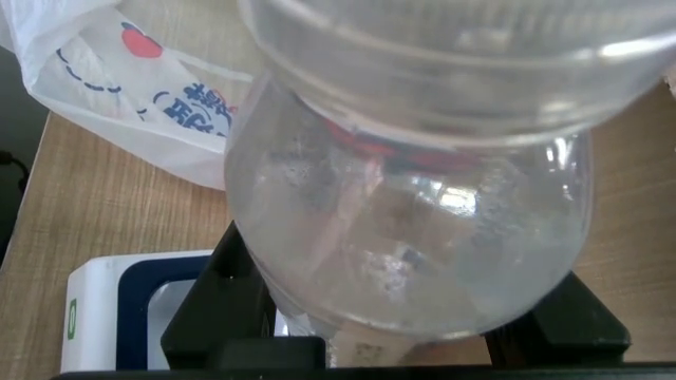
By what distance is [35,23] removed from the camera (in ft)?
0.490

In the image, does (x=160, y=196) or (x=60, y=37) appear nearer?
(x=60, y=37)

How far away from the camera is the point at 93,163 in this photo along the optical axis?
0.216 meters

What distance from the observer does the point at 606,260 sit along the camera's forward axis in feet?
1.234

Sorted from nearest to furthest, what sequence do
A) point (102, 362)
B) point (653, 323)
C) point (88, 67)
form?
point (102, 362)
point (88, 67)
point (653, 323)

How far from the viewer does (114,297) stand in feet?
0.491

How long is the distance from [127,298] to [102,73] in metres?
0.121

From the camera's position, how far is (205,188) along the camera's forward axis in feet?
0.833

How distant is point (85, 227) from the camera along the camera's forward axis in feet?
0.660

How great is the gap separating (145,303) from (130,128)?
8.4 centimetres

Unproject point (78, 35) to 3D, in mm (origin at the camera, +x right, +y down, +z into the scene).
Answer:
(-133, -79, 174)

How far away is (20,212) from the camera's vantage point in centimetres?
18.7

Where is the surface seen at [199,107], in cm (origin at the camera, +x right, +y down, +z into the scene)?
(-10.3, -6.1, 25.6)

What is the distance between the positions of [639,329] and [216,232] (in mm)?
416

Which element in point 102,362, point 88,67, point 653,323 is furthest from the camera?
point 653,323

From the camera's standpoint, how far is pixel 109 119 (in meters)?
0.162

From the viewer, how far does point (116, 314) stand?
14.8cm

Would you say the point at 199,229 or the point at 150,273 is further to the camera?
the point at 199,229

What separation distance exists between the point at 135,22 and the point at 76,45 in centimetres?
10.5

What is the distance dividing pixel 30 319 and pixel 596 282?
1.611ft

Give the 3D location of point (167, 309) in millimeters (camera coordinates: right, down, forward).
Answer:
(-79, 56, 159)

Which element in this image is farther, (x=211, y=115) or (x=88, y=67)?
(x=211, y=115)

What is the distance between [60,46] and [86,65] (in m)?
0.015
